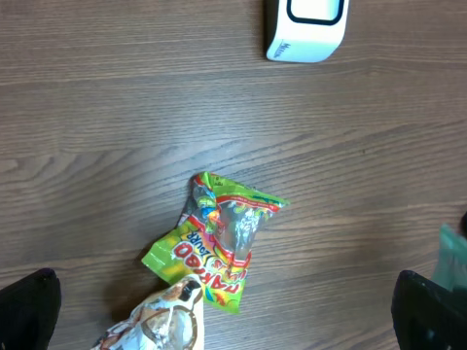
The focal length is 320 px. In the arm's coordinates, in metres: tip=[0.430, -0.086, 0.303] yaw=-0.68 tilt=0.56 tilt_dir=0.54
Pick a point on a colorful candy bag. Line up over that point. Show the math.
Colorful candy bag: pixel (204, 248)
Spot straight below the gripper: (169, 217)
Error right in the picture ≈ 0.038 m
Error up in the picture ≈ -0.033 m
Picture right, in the arm's axes = (cos(yaw), sin(yaw)) = (cos(-0.68), sin(-0.68)) = (0.778, -0.629)
Picture up, in the arm's axes = (-sin(yaw), cos(yaw)) = (0.629, 0.778)
Move = error right × picture right + error up × picture up = 0.038 × (0.778, -0.629) + (-0.033) × (0.629, 0.778) = (0.009, -0.050) m
Goal = tip + move = (0.430, -0.086) + (0.009, -0.050) = (0.439, -0.136) m
Length of the move = √(0.009² + (-0.050)²) = 0.051 m
Lined up before the move (within 0.02 m)? 0.051 ≥ 0.02, so no
